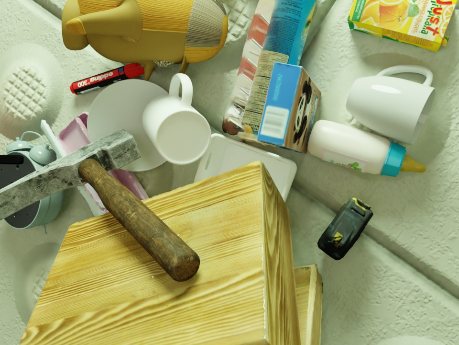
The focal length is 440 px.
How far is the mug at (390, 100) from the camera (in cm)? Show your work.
Endpoints: (345, 104), (431, 104)
True span ≈ 10.7 cm
Apparent span = 431 - 345 = 86 px
Depth = focal length · true span / apparent span = 440 · 10.7 / 86 = 54.7 cm
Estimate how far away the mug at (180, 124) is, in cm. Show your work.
Endpoints: (172, 77), (203, 153)
True span ≈ 11.2 cm
Apparent span = √((203 - 172)² + (153 - 77)²) = 82 px
Depth = focal length · true span / apparent span = 440 · 11.2 / 82 = 60.1 cm
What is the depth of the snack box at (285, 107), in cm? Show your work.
Endpoints: (300, 66), (281, 147)
True span ≈ 10.1 cm
Apparent span = √((300 - 281)² + (147 - 66)²) = 83 px
Depth = focal length · true span / apparent span = 440 · 10.1 / 83 = 53.5 cm
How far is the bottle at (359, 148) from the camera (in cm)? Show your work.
Endpoints: (310, 135), (425, 170)
True span ≈ 15.2 cm
Apparent span = √((425 - 310)² + (170 - 135)²) = 120 px
Depth = focal length · true span / apparent span = 440 · 15.2 / 120 = 55.7 cm
